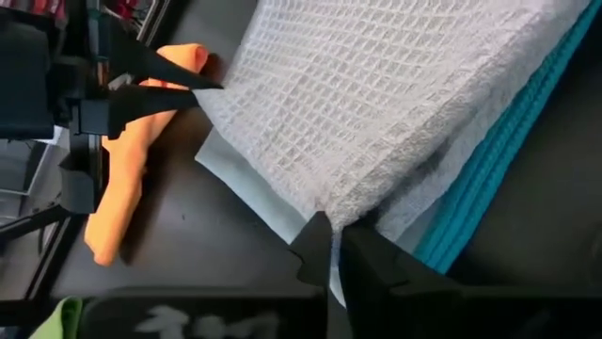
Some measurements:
which of the spot at (455, 145) and the spot at (257, 96) does the camera see from farther away
Answer in a sentence.
The more distant is the spot at (257, 96).
Please tell me the depth of the spot at (398, 176) as seen from the camera. Tell me briefly.
10.5 cm from the camera.
How far is the spot at (205, 21) from where the picture was taken? Answer in a sentence.
Its depth is about 34.1 cm.
the depth at the spot at (83, 146)? Tell me briefly.
20.6 cm from the camera.
